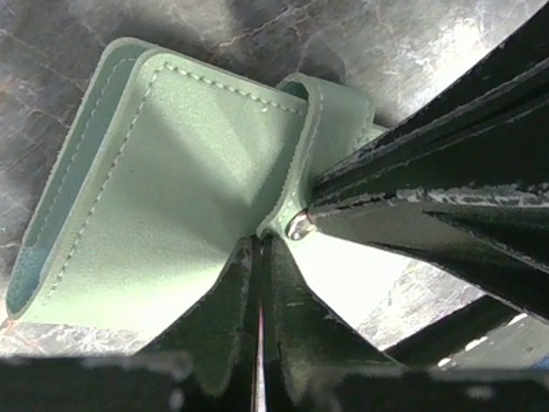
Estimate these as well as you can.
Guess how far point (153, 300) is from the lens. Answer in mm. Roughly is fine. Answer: 149
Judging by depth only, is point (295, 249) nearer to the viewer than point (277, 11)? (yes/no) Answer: No
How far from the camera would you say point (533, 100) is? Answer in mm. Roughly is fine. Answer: 88
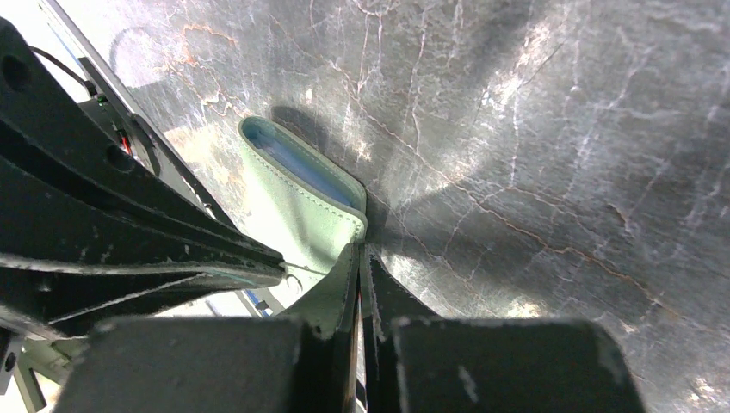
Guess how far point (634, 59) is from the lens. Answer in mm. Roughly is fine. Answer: 63
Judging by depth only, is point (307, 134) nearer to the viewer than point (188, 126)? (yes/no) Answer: Yes
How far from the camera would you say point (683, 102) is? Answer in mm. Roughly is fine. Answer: 61
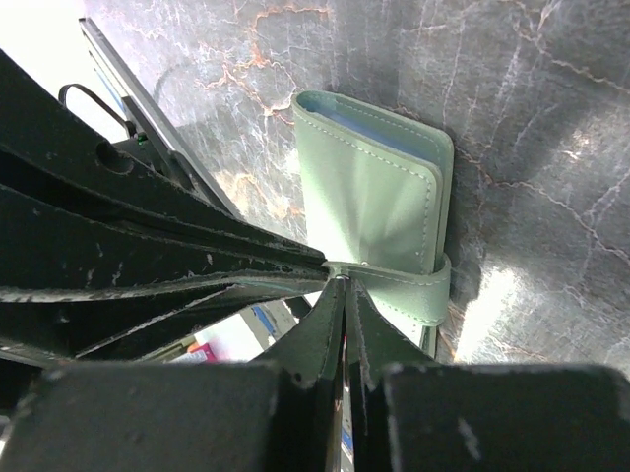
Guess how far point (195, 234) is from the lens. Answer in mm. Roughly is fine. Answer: 118
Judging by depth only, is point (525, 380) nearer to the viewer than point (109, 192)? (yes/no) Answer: Yes
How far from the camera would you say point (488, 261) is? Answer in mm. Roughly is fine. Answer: 126
